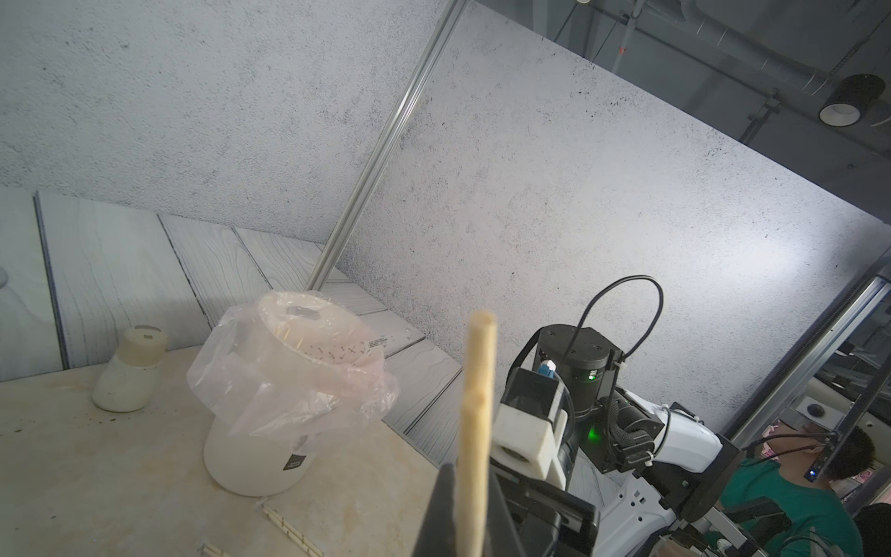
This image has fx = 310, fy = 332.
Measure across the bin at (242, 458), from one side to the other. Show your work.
True size ≈ 19.7 cm
Edge pixels: (225, 315), (324, 445)
Size in pixels = √((324 - 225)² + (445 - 315)²) = 163 px
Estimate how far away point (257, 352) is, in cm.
38.1
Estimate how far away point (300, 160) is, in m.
0.639
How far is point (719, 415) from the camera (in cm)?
66.6
